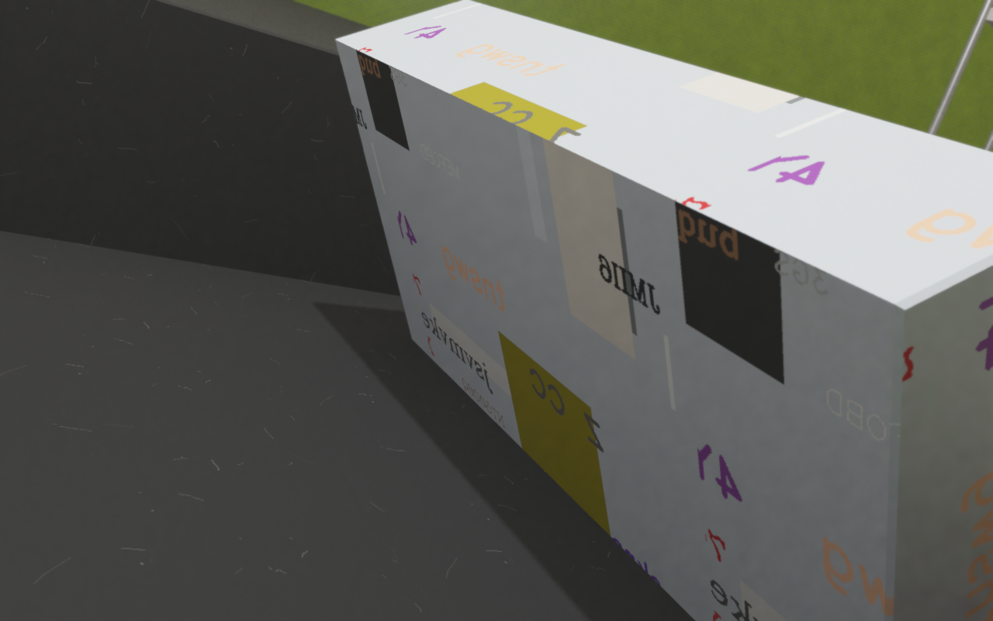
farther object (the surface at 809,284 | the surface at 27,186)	the surface at 27,186
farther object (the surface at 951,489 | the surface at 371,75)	the surface at 371,75
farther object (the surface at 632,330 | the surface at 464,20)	the surface at 464,20
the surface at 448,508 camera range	20.7 cm
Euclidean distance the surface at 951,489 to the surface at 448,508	10.4 cm
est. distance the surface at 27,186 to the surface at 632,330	18.8 cm
